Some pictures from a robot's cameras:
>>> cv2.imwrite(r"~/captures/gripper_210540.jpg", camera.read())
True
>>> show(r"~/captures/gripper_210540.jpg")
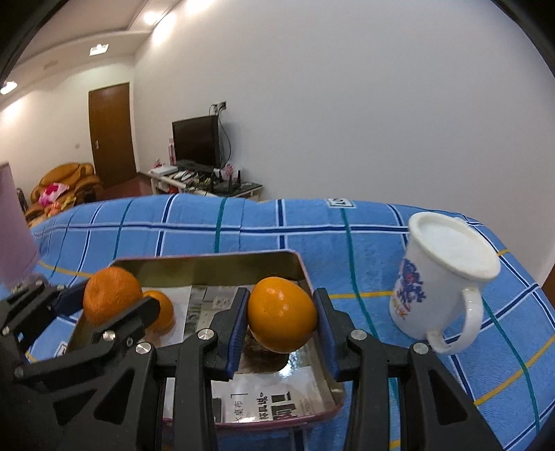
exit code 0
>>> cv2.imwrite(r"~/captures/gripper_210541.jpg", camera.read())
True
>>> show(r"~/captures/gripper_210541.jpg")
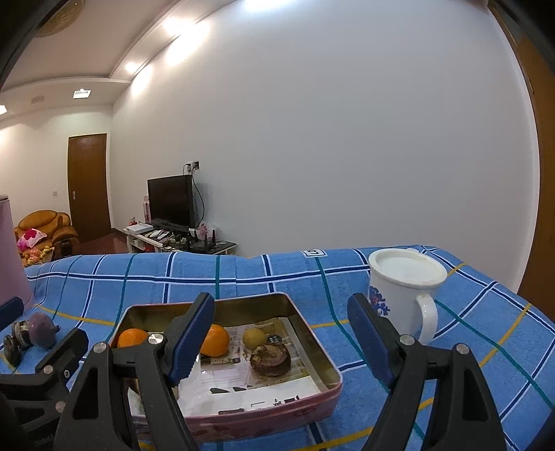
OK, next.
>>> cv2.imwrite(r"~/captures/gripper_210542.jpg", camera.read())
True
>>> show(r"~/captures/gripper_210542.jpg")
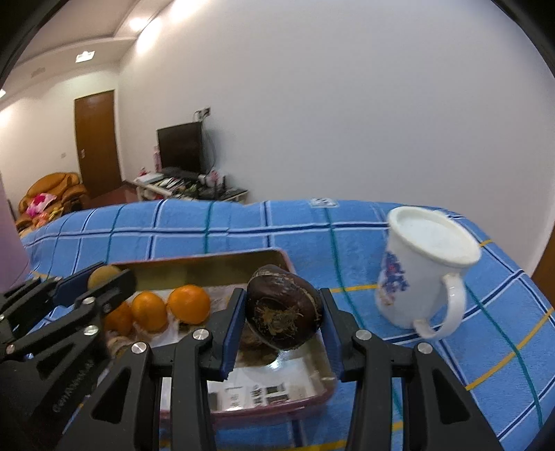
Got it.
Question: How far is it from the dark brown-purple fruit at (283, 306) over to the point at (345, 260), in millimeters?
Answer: ~169 mm

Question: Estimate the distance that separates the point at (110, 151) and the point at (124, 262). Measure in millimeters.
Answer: Roughly 4509 mm.

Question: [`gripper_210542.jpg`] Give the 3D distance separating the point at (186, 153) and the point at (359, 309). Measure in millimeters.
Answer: They're about 1837 mm apart.

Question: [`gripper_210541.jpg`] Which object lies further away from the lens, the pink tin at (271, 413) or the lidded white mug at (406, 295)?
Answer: It's the lidded white mug.

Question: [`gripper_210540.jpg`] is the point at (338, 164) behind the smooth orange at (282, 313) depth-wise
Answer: Yes

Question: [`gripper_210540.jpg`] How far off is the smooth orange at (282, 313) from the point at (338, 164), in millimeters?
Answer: I get 1155 mm.

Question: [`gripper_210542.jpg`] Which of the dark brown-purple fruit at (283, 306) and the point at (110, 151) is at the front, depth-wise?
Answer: The dark brown-purple fruit at (283, 306) is closer.

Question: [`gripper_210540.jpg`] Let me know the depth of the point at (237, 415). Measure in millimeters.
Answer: Maybe 106 mm.

